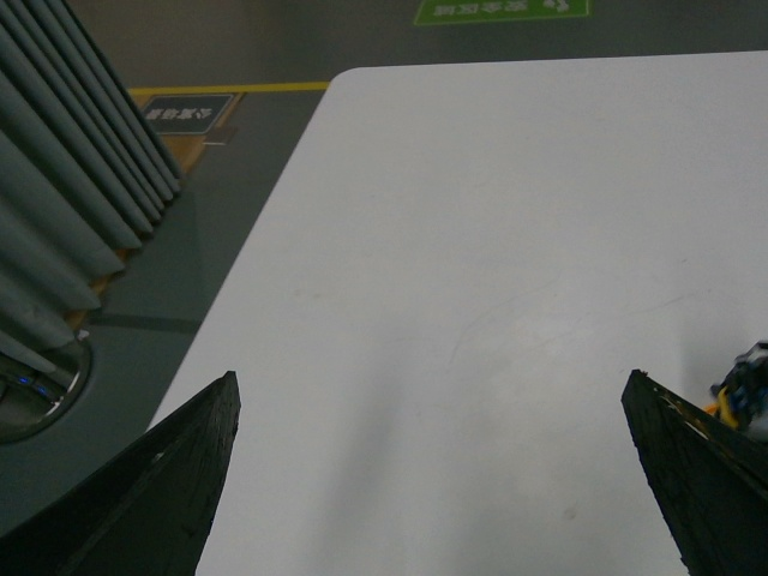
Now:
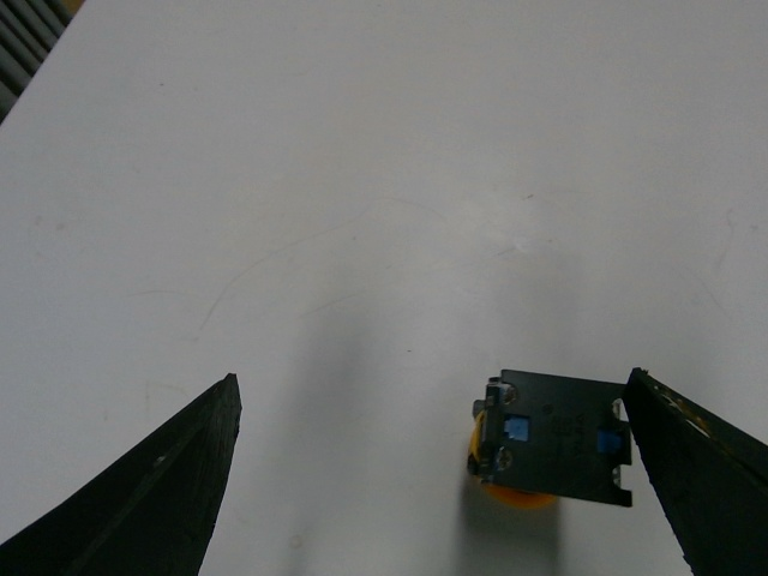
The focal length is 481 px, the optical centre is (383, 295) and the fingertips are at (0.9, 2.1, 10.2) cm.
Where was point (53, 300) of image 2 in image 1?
[324, 348]
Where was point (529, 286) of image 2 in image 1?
[702, 322]
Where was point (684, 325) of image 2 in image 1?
out of view
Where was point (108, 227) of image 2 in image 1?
[355, 295]
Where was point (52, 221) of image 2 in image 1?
[308, 292]
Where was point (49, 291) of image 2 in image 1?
[319, 341]
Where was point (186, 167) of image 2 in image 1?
[408, 251]
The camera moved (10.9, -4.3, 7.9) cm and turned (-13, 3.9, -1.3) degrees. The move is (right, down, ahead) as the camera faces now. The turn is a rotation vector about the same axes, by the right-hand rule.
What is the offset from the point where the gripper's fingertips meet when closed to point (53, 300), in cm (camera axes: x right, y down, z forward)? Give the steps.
Match in image 1: (324, 348)
Lens distortion: small
Without the rotation = (324, 348) rotated by (13, -3.9, 1.3) degrees = (290, 237)
Shift in x = 290 - 53 = 237 px
Pixels from centre = 290 - 383 = -93 px
Depth = (focal length · move right - pixels from centre · move ahead) / shift = (481 · 10.9 - (-93) · 7.9) / 237 = (5242.9 - (-734.7)) / 237 = 5977.6 / 237 = 25.2 cm
Right of the camera ≈ -17.5 cm
Down from the camera ≈ 0.3 cm
Offset = (right, down, depth) - fingertips = (-17.5, 0.3, 25.2) - (0.9, 2.1, 10.2) = (-18.4, -1.8, 15.0) cm
Is that point where the fingertips would close? no
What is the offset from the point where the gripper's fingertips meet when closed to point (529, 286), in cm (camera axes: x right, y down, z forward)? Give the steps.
Match in image 1: (702, 322)
Lens distortion: small
Without the rotation = (702, 322) rotated by (13, -3.9, 1.3) degrees = (661, 220)
Shift in x = 661 - 529 = 132 px
Pixels from centre = 661 - 383 = 278 px
Depth = (focal length · move right - pixels from centre · move ahead) / shift = (481 · 10.9 - 278 · 7.9) / 132 = (5242.9 - 2196.2) / 132 = 3046.7 / 132 = 23.1 cm
Right of the camera = (x - centre x) · depth / focal length = (529 - 383) · 23.1 / 481 = 7.0 cm
Down from the camera = (y - centre y) · depth / focal length = (286 - 295) · 23.1 / 481 = -0.4 cm
Offset = (right, down, depth) - fingertips = (7.0, -0.4, 23.1) - (0.9, 2.1, 10.2) = (6.1, -2.5, 12.9) cm
Is that point where the fingertips would close? no
